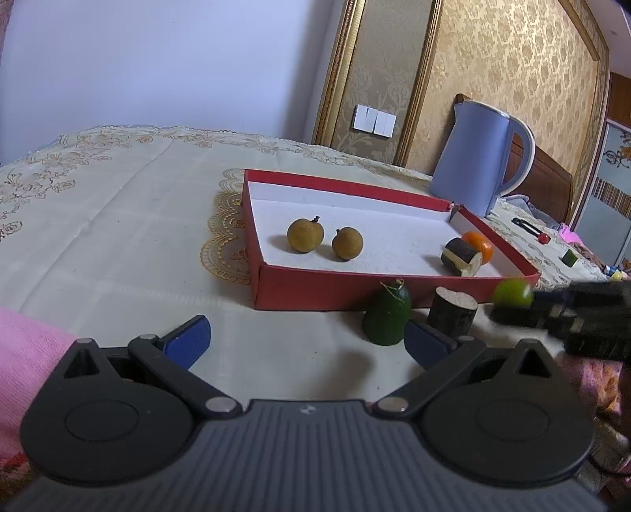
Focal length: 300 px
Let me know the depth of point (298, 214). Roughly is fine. 12 inches.
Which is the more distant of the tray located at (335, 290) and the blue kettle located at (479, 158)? The blue kettle.
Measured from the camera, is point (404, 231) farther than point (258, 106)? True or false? False.
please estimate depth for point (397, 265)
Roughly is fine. 10 inches.
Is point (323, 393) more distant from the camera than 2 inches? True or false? True.
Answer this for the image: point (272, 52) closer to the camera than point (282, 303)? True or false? False.
